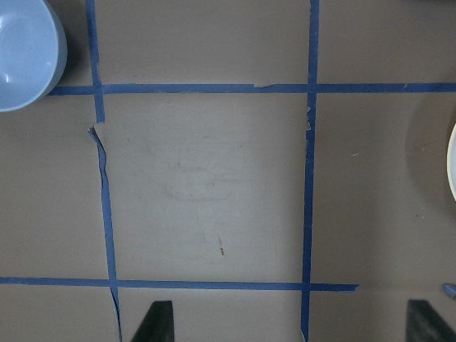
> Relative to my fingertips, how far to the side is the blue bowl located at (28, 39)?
left 0.263 metres
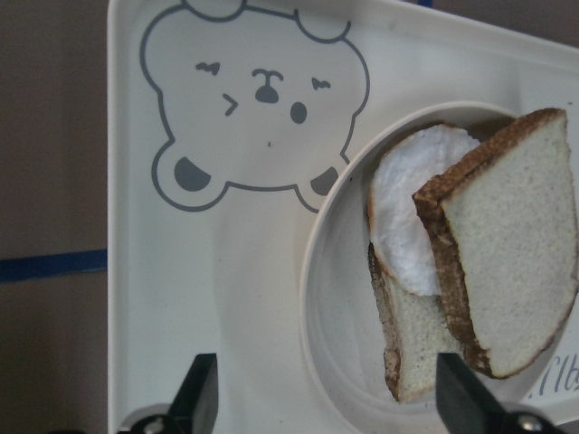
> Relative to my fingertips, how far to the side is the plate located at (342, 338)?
right 0.015 metres
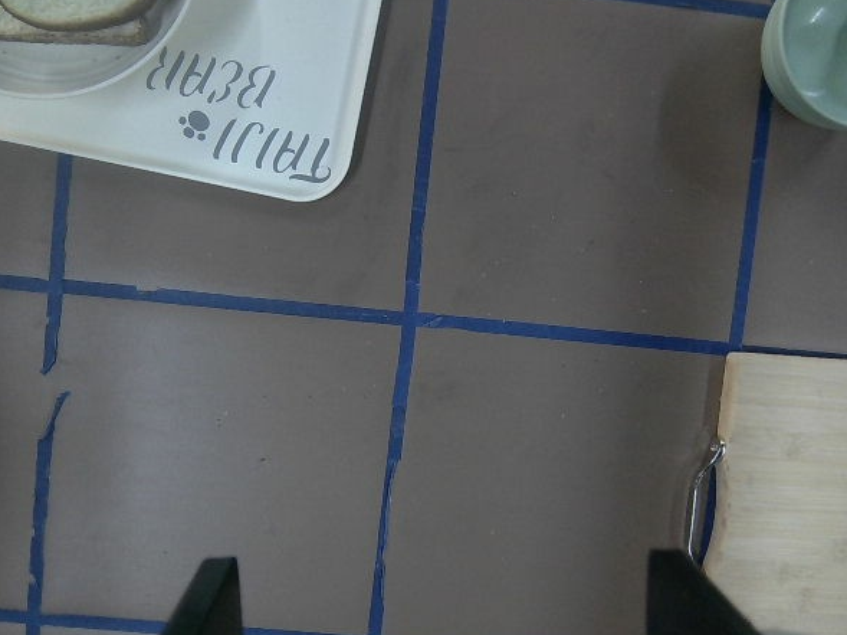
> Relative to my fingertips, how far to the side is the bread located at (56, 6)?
left 0.215 metres
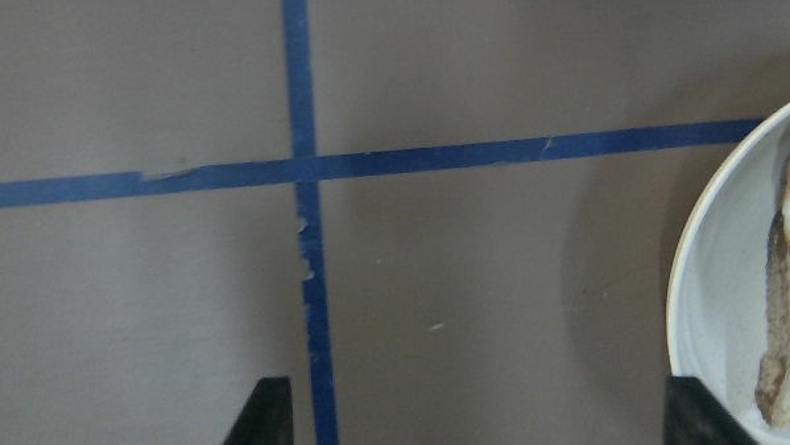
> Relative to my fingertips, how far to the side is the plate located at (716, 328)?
right 0.117 metres
